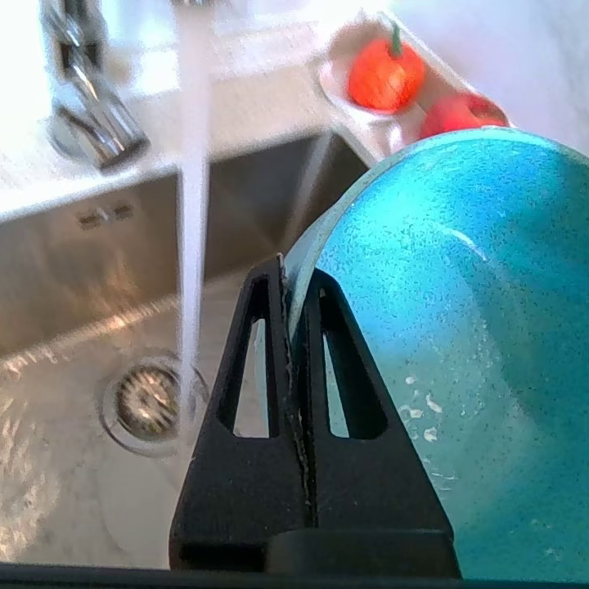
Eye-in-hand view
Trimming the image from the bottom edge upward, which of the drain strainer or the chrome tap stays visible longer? the chrome tap
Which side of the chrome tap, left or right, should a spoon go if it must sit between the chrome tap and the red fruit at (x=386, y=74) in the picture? right
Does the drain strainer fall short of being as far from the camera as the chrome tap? no
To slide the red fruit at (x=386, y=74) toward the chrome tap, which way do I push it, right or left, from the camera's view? left
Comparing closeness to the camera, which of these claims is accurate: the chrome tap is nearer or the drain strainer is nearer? the chrome tap is nearer
